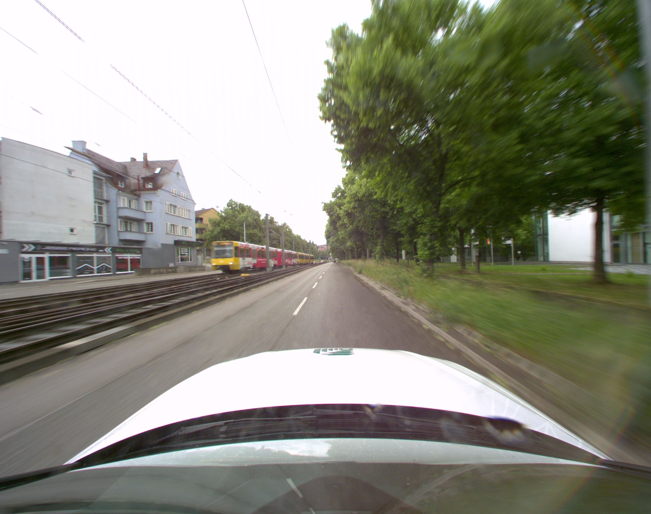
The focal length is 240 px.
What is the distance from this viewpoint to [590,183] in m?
7.00

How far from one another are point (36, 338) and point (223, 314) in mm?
3569

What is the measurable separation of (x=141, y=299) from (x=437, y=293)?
10.4 m

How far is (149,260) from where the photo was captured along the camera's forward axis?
107 feet

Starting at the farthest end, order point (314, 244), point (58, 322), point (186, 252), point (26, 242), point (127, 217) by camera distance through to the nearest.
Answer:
point (314, 244) > point (186, 252) > point (127, 217) > point (26, 242) > point (58, 322)

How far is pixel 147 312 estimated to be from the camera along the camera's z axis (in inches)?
262

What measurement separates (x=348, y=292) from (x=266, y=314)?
4.78 meters

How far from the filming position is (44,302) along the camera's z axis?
9.46m

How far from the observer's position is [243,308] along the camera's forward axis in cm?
751

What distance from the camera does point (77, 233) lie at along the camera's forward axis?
26659 mm

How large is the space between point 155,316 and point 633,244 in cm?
4274

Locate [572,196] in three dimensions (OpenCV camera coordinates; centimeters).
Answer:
(950, -229, 953)

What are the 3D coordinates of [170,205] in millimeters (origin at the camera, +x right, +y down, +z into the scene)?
(-24640, -7645, 37704)

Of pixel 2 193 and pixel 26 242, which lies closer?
pixel 26 242

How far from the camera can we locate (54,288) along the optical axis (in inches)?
623

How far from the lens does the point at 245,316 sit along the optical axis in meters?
6.40

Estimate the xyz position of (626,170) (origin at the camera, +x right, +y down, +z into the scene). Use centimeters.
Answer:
(835, -236, 687)

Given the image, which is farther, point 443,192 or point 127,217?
point 127,217

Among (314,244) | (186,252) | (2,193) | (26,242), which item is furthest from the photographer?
(314,244)

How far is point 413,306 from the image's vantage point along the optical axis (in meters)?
6.82

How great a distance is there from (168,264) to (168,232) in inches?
189

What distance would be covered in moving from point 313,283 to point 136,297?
27.4 ft

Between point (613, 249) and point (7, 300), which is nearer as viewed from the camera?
point (7, 300)
